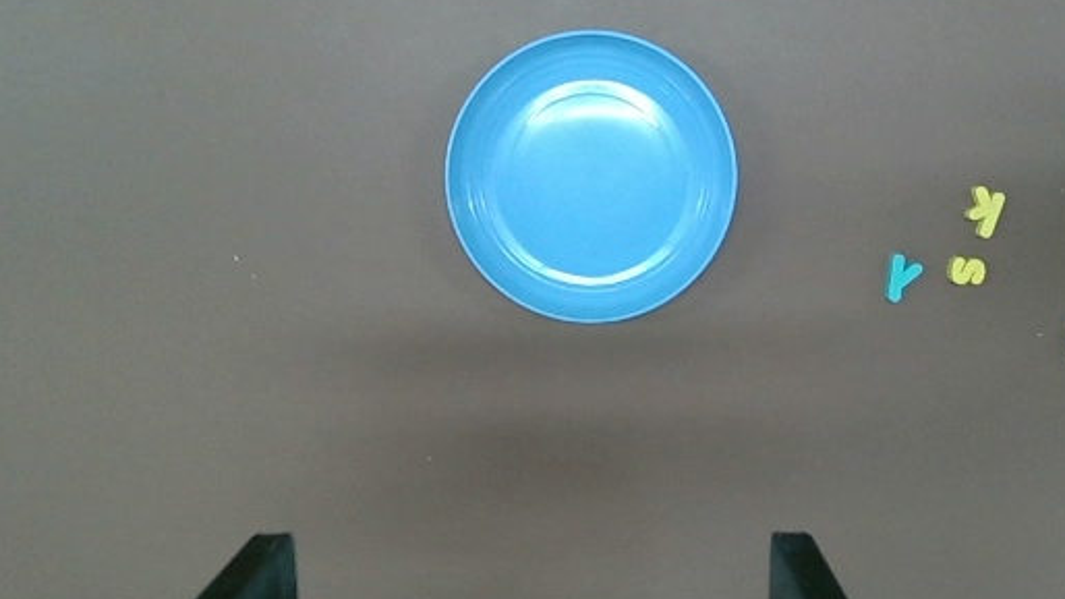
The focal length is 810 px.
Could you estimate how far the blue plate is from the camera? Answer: around 560 mm
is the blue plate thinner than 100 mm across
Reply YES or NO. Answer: NO
